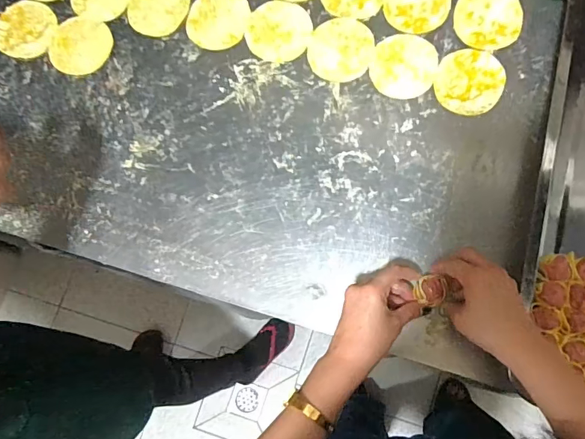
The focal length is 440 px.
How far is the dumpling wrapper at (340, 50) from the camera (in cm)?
55.8
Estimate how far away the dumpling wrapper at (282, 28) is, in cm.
56.6
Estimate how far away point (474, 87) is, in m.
0.539
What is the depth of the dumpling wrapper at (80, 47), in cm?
58.8
